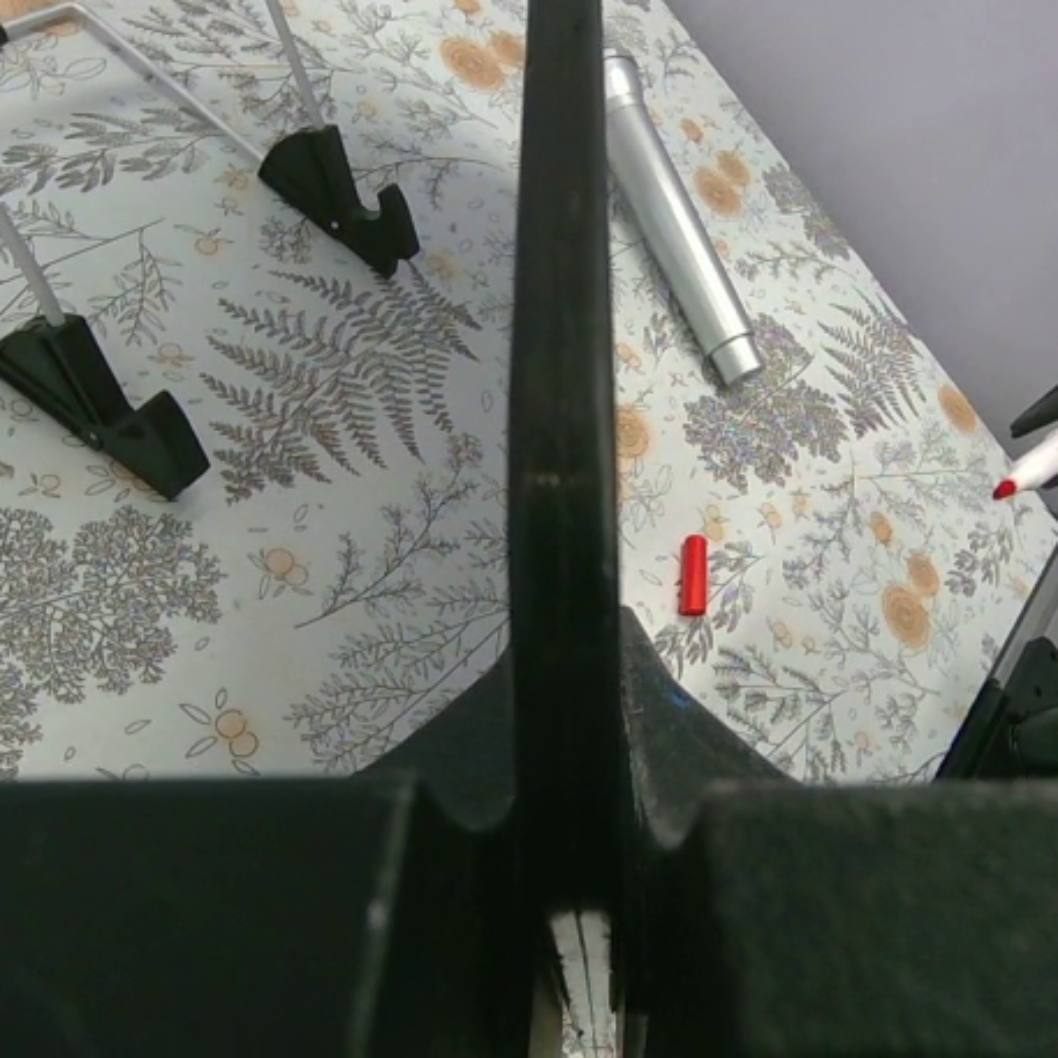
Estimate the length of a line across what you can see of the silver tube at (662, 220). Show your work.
Real size ≈ 3.1 cm
Opposite edges: (643, 229), (694, 207)
Size in pixels = √((694 − 643)² + (229 − 207)²) = 56 px
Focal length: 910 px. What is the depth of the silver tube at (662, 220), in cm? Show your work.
Depth = focal length × real size / size in pixels = 910 × 3.1 / 56 = 50.4 cm
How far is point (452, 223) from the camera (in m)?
0.452
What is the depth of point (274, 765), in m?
0.295
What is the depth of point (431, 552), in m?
0.363
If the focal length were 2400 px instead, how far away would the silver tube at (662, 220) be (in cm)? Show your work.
Depth = focal length × real size / size in pixels = 2400 × 3.1 / 56 = 132.9 cm
